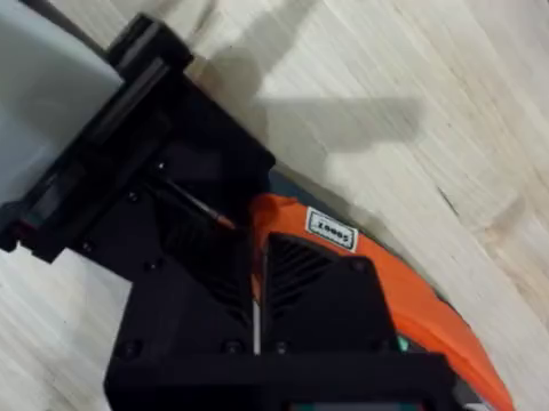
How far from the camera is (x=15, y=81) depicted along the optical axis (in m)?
0.094

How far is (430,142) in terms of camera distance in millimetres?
317

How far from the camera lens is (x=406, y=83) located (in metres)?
0.308

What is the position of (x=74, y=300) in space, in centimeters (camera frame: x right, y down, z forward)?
(-15.8, 7.6, 32.3)

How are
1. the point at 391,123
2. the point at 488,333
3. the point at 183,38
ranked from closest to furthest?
the point at 183,38 → the point at 391,123 → the point at 488,333

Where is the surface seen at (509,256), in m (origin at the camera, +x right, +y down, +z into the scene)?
(0.183, 0.040, 0.339)

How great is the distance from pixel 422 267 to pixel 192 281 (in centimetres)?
23.4

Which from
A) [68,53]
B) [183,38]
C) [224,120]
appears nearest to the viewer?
[68,53]

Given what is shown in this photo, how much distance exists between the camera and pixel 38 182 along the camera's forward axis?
0.459 feet

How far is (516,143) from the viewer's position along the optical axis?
32.2cm

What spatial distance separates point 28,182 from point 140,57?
5.6cm

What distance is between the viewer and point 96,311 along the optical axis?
12.84 inches

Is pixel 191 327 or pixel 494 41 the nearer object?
pixel 191 327

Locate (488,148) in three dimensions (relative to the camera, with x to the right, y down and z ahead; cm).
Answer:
(16.0, -4.2, 32.1)

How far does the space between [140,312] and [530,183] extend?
309 mm

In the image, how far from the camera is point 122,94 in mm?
140

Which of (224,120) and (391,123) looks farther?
(391,123)

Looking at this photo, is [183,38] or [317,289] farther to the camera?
[183,38]

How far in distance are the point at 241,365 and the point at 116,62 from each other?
10.8 cm

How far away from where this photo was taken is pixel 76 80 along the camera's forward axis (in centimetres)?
11.4

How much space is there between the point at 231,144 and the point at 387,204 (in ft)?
0.597

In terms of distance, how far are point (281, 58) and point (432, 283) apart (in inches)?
8.24

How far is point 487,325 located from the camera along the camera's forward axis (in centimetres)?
34.9
